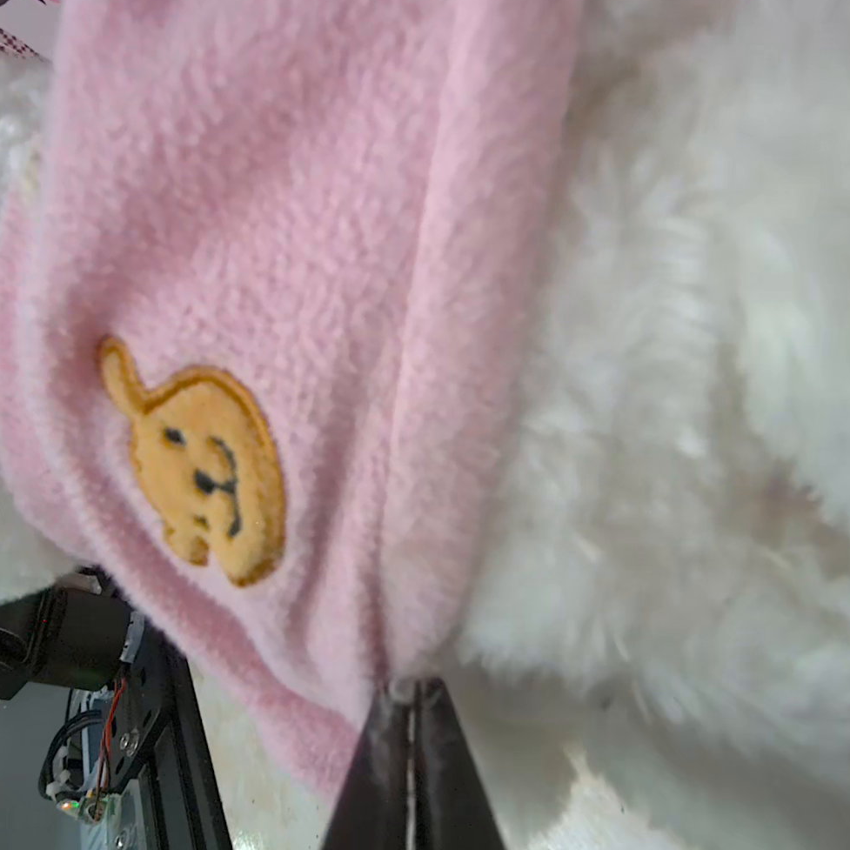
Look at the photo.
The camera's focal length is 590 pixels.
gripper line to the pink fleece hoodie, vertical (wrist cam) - 0.06 m up
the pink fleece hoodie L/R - left
